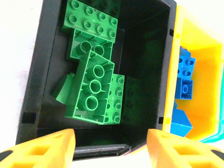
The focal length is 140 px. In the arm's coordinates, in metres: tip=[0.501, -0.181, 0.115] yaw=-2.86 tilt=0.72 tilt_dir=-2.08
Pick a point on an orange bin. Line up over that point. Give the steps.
Orange bin: at (206, 52)
Where the gripper would land: (85, 122)
Error right in the picture ≈ 0.191 m
Error up in the picture ≈ 0.087 m
Picture right, in the arm's axes = (cos(yaw), sin(yaw)) = (cos(-2.86), sin(-2.86)) = (-0.961, -0.278)
Picture up, in the arm's axes = (-sin(yaw), cos(yaw)) = (0.278, -0.961)
Move = error right × picture right + error up × picture up = 0.191 × (-0.961, -0.278) + 0.087 × (0.278, -0.961) = (-0.159, -0.137) m
New position = tip + move = (0.501, -0.181) + (-0.159, -0.137) = (0.342, -0.318) m
Distance to move = √((-0.159)² + (-0.137)²) = 0.210 m
Lined up before the move (within 0.02 m)? 0.210 ≥ 0.02, so no
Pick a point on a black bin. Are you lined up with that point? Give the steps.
Black bin: at (35, 87)
Where the gripper would land: (85, 122)
Error right in the picture ≈ -0.046 m
Error up in the picture ≈ 0.033 m
Picture right, in the arm's axes = (cos(yaw), sin(yaw)) = (cos(-2.86), sin(-2.86)) = (-0.961, -0.278)
Picture up, in the arm's axes = (-sin(yaw), cos(yaw)) = (0.278, -0.961)
Move = error right × picture right + error up × picture up = -0.046 × (-0.961, -0.278) + 0.033 × (0.278, -0.961) = (0.053, -0.019) m
New position = tip + move = (0.501, -0.181) + (0.053, -0.019) = (0.554, -0.200) m
Distance to move = √(0.053² + (-0.019)²) = 0.056 m
Lined up (within 0.02 m)? 0.056 ≥ 0.02, so no
